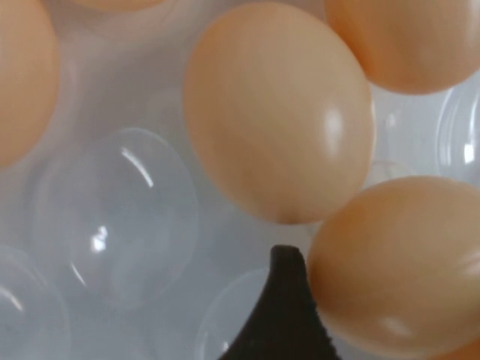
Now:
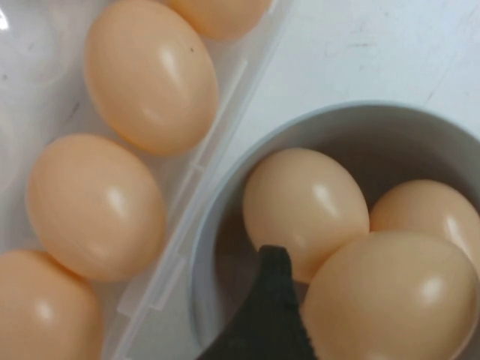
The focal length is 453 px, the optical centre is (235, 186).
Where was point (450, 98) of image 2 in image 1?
out of view
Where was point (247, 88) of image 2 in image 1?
out of view
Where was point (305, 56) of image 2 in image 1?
out of view
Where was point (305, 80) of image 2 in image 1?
out of view
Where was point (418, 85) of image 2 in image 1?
out of view
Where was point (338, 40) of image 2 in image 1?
out of view
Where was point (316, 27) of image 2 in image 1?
out of view
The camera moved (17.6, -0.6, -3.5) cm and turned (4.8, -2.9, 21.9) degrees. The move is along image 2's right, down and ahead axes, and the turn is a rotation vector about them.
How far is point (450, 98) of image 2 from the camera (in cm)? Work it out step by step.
Same point in image 1: out of view, so can't triangulate
Depth by eye ~ 19.7 cm
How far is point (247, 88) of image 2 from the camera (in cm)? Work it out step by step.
Same point in image 1: out of view, so can't triangulate
Depth by eye ~ 18.9 cm
